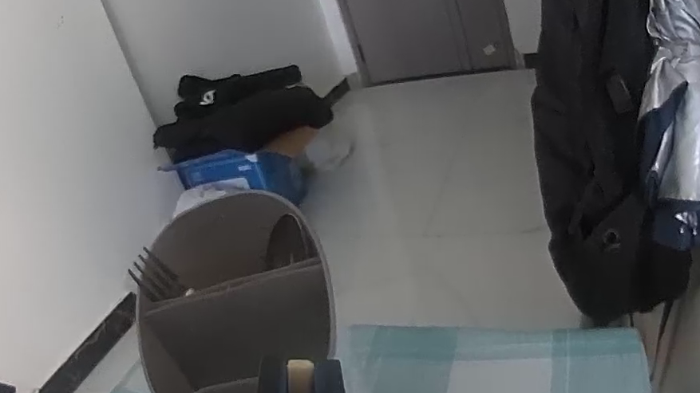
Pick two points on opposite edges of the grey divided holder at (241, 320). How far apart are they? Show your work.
Physical size ~ 11.7 cm
Edge pixels: (140, 362), (317, 241)
Size in the image = sqrt((317 - 140)**2 + (362 - 241)**2) = 214 px
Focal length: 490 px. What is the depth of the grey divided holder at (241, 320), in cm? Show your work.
Depth = focal length * physical size / size in the image = 490 * 11.7 / 214 = 26.8 cm
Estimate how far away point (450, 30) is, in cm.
227.0
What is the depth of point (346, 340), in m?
0.416
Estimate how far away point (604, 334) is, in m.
0.313
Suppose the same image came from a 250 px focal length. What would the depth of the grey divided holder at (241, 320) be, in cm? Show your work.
Depth = focal length * physical size / size in the image = 250 * 11.7 / 214 = 13.7 cm
